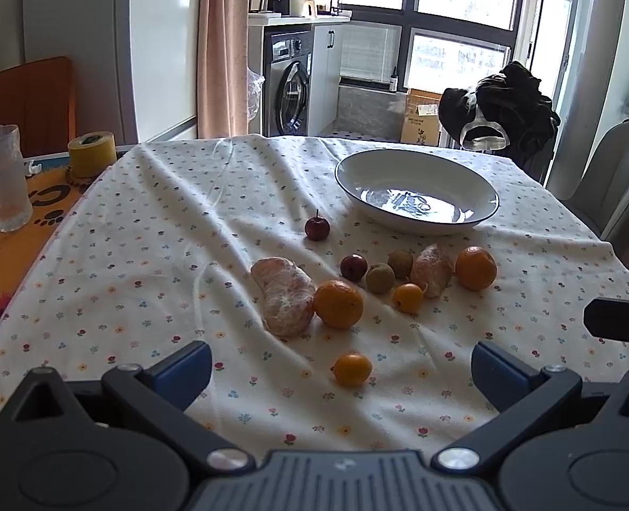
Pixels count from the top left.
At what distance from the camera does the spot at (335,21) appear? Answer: 2.275 metres
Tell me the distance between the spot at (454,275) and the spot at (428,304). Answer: 0.058 metres
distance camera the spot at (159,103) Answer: 1.078 metres
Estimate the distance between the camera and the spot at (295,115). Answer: 2.094 metres
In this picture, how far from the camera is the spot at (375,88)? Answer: 2.807 metres
